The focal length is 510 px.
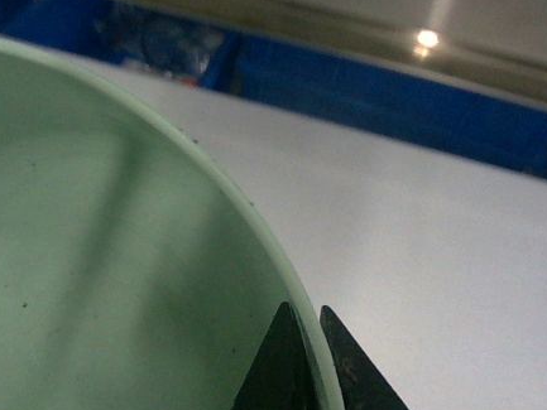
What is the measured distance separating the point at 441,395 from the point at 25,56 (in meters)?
0.32

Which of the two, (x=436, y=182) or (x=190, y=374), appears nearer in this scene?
(x=190, y=374)

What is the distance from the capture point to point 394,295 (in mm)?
358

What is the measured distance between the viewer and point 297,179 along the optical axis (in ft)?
1.27

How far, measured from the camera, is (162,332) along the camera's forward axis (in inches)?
4.53

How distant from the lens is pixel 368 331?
1.122ft

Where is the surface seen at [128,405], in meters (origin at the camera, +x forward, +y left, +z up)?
(0.118, 0.034, -0.047)

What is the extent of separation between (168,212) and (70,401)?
0.06 meters

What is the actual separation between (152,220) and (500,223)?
352mm

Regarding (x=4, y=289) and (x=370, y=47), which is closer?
(x=4, y=289)

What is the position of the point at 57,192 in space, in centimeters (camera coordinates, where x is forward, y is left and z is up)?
(11.3, 4.9, 0.3)

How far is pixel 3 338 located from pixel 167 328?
4.4cm

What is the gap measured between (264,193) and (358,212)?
74 mm

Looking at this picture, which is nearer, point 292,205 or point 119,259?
point 119,259

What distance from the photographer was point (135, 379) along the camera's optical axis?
117 millimetres

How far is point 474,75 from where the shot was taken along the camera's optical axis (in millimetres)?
350

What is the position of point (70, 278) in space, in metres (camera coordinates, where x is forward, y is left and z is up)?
(0.119, 0.049, -0.018)

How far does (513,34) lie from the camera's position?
324mm

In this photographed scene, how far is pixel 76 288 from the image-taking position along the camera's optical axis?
119mm

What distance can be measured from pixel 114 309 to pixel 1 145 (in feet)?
0.15

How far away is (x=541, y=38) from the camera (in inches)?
12.64
